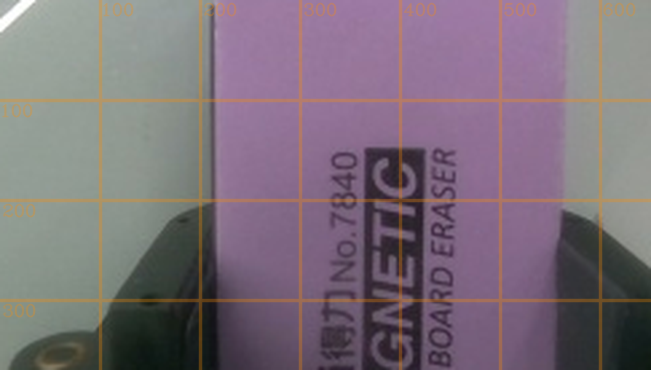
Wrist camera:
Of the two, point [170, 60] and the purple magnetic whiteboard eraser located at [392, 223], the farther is point [170, 60].
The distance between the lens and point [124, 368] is 0.07 m.
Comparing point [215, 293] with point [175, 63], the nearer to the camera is point [215, 293].
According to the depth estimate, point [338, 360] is 0.08 m from the camera.
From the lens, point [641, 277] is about 0.08 m away.
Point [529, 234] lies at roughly 0.09 m from the camera.
